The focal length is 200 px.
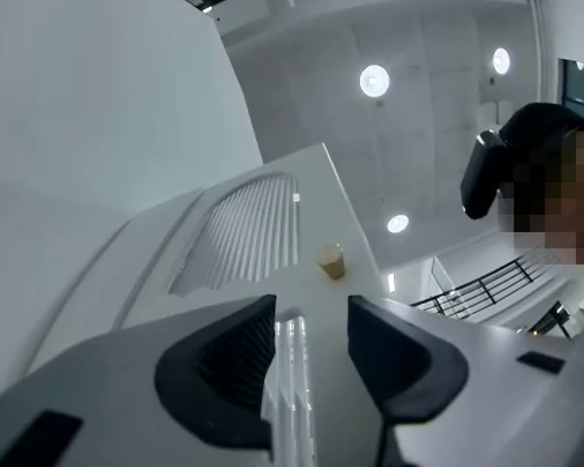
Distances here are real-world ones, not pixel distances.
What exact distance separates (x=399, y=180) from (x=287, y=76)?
12.105 ft

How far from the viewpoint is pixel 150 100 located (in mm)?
595

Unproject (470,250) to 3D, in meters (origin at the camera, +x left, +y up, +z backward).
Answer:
(-5.239, -0.702, -4.870)

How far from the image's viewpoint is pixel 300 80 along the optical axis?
342.1 cm

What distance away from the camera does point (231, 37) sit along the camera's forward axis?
82.41 inches

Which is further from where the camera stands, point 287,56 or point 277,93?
point 277,93

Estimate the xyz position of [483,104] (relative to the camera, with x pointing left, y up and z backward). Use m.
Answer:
(-4.577, 2.909, -3.031)

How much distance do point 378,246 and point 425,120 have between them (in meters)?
3.741

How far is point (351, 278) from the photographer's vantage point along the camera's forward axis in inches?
5.18

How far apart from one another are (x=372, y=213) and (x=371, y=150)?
1.852 metres

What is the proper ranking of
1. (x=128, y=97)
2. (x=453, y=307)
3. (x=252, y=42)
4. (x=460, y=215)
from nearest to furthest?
(x=128, y=97), (x=252, y=42), (x=453, y=307), (x=460, y=215)

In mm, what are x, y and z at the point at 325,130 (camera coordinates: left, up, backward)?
(-734, 2283, -4100)

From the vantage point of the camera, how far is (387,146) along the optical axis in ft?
13.707

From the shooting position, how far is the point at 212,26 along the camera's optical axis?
4.025 feet

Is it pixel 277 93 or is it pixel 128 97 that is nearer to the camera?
pixel 128 97

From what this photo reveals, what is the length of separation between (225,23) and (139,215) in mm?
4452

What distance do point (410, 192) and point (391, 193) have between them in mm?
546

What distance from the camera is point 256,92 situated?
3650mm

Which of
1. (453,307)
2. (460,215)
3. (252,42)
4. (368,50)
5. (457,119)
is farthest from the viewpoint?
(460,215)

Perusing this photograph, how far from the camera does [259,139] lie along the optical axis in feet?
14.426

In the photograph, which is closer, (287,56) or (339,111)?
(287,56)

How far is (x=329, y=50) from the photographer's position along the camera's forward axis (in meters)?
2.962

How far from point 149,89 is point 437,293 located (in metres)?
7.296
